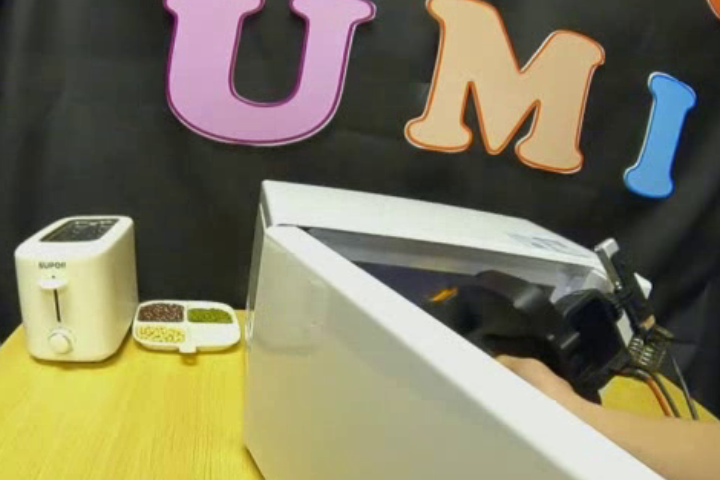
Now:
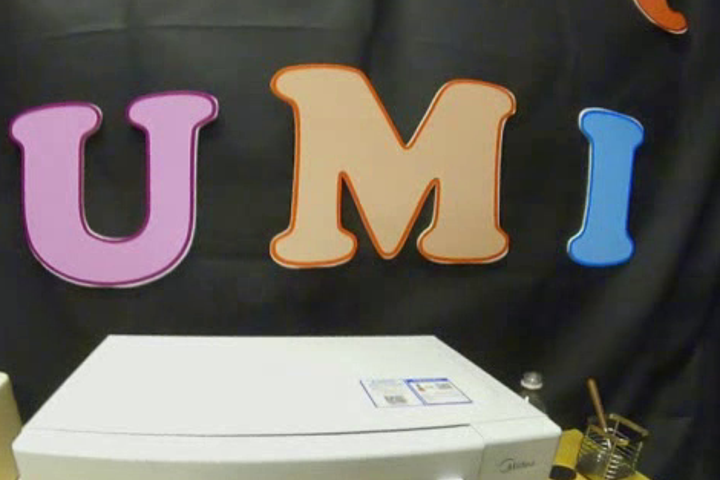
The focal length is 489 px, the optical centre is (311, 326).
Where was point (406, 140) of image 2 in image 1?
[521, 67]
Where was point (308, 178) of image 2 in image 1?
[444, 80]
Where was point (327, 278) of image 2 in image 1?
[440, 163]
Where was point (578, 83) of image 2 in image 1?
[652, 51]
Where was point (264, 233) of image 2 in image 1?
[398, 117]
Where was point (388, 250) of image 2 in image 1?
[494, 148]
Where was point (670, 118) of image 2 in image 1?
[718, 94]
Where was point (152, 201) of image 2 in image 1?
[303, 77]
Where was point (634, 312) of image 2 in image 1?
[665, 241]
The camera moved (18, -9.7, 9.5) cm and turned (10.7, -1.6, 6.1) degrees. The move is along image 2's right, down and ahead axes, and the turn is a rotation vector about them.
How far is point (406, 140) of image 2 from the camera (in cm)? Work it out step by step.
In image 1: (521, 67)
Lens distortion: too large to triangulate
Depth by eye ≈ 62.3 cm
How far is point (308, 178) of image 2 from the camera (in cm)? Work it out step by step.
In image 1: (444, 80)
Lens distortion: too large to triangulate
Depth by eye ≈ 62.0 cm
